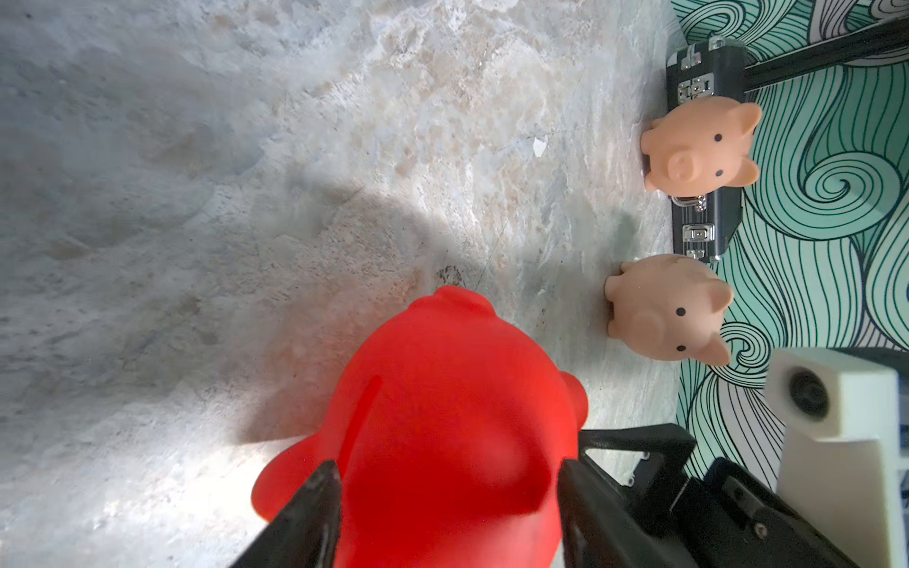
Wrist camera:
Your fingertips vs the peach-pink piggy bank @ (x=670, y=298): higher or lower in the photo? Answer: lower
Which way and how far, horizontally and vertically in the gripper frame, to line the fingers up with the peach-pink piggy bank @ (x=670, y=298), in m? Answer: right by 0.218 metres, down by 0.060 metres
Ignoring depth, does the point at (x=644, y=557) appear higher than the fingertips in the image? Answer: no
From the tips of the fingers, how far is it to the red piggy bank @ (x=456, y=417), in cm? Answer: around 1.7 centimetres
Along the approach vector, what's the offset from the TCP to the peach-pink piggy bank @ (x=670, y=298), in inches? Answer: around 8.3 inches
